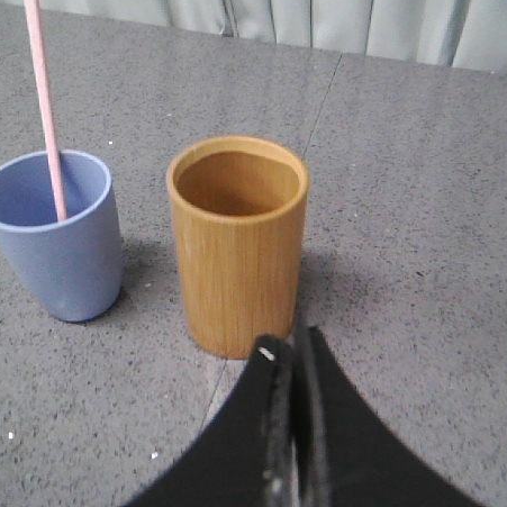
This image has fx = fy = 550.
Determine whether the blue cup is narrower than 10 cm. Write 1 for yes and 0 for no. -> 1
Please tell me how long the blue cup is. Reply in plain English. -> Taking its longest dimension, the blue cup measures about 11.6 cm.
Let's figure out how wide the bamboo cylinder is. Reply in plain English. -> The bamboo cylinder is roughly 7.2 cm across.
How long is it, the bamboo cylinder? Reply in plain English. -> End to end, the bamboo cylinder spans about 14.6 cm.
